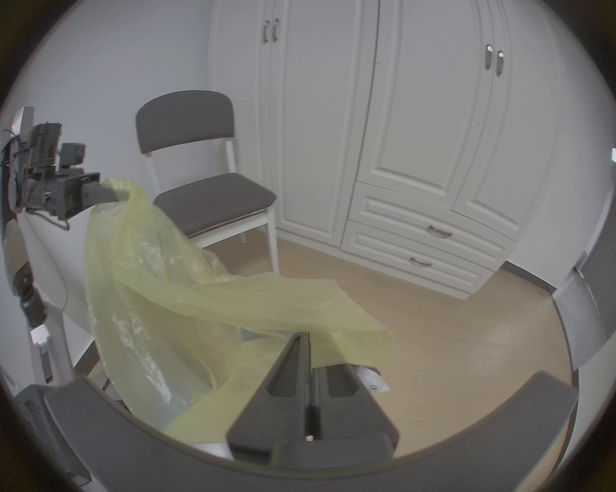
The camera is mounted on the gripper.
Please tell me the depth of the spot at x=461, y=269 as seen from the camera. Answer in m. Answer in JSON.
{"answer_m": 0.618}
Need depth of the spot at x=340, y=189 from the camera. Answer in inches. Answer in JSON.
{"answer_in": 26.5}
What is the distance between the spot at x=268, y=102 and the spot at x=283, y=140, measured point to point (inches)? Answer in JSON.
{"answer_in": 7.0}
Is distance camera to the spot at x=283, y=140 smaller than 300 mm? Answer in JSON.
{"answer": false}
